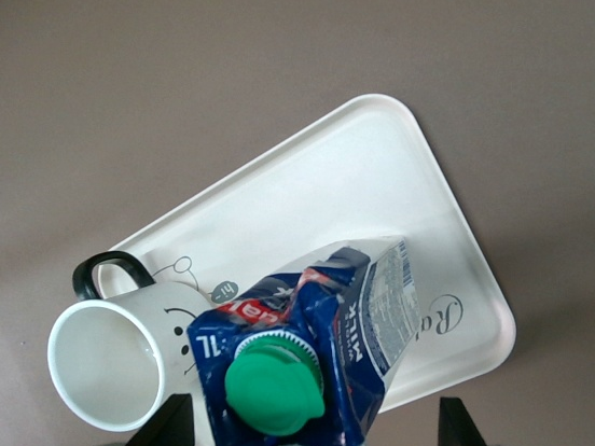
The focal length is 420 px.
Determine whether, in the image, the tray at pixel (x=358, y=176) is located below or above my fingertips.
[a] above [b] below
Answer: [a]
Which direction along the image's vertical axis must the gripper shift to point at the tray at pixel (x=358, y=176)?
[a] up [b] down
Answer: [a]
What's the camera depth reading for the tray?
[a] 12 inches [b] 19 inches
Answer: [a]
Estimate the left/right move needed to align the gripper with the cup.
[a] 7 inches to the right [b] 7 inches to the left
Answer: [b]
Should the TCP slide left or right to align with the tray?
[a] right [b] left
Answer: [a]
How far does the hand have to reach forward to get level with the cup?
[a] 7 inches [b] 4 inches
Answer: [a]
